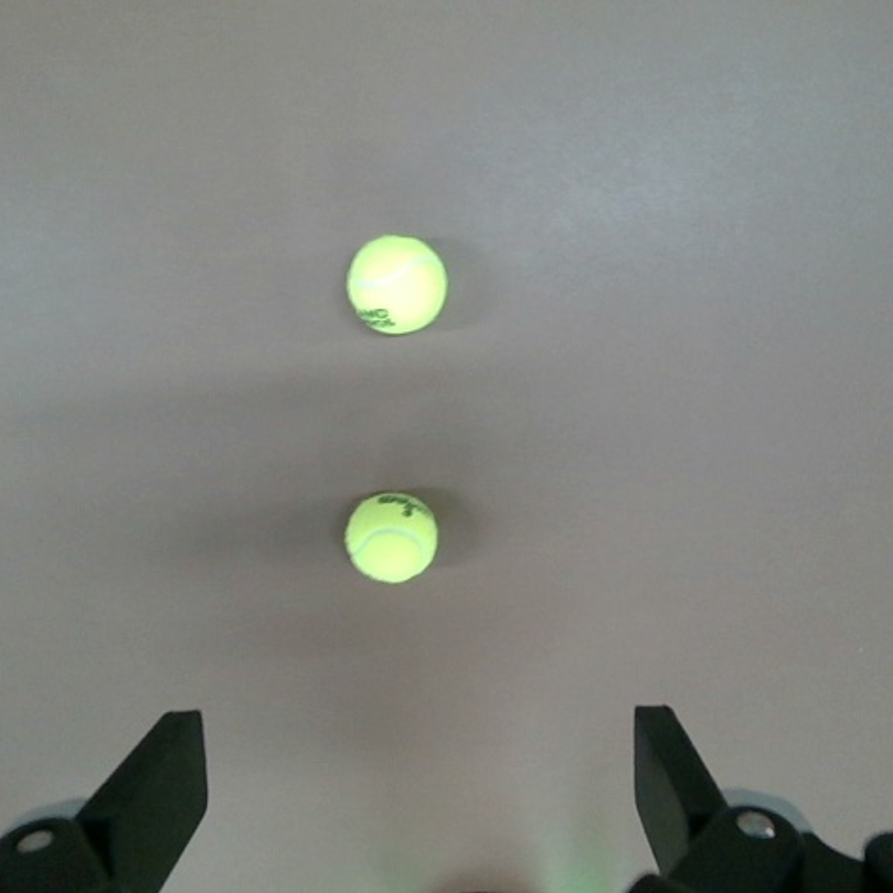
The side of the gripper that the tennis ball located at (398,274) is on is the left.
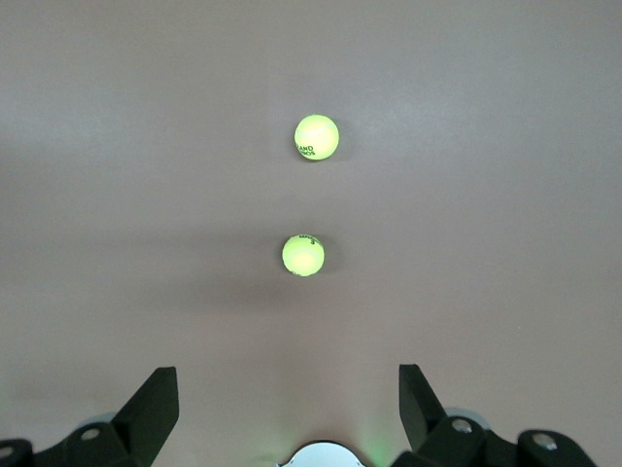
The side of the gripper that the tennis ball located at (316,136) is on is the right.
